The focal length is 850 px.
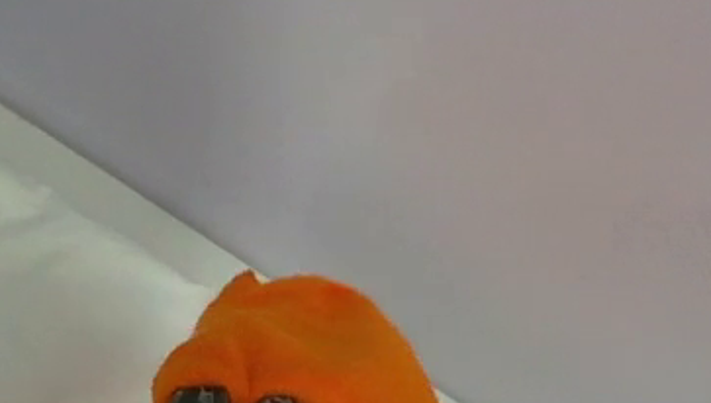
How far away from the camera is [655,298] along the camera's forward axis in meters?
0.60

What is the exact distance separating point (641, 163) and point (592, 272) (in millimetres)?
101

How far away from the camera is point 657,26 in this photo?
0.47 m

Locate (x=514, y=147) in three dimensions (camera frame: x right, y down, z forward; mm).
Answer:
(95, -32, 548)

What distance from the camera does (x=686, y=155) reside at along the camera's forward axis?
20.50 inches

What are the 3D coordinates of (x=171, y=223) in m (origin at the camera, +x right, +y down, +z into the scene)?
(-0.150, 0.018, 0.675)

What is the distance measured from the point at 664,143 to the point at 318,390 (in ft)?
1.41

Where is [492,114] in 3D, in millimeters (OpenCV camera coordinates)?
(80, -51, 535)

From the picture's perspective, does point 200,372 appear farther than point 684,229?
No

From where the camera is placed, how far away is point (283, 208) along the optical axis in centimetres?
64.3

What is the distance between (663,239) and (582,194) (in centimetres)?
6.0

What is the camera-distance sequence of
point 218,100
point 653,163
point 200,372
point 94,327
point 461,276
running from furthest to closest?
point 461,276
point 218,100
point 653,163
point 94,327
point 200,372

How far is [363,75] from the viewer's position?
1.767 ft

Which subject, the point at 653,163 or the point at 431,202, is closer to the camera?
the point at 653,163

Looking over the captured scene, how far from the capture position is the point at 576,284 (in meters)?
0.62

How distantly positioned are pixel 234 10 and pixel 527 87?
18.1cm

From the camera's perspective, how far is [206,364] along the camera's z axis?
0.14m

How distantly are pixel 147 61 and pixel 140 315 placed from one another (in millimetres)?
181

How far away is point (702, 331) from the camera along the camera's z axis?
0.62m

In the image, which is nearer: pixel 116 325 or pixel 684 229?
pixel 116 325

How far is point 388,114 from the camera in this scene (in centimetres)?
55.5

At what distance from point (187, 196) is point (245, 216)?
50 mm

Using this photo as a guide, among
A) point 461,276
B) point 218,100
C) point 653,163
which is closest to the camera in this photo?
point 653,163
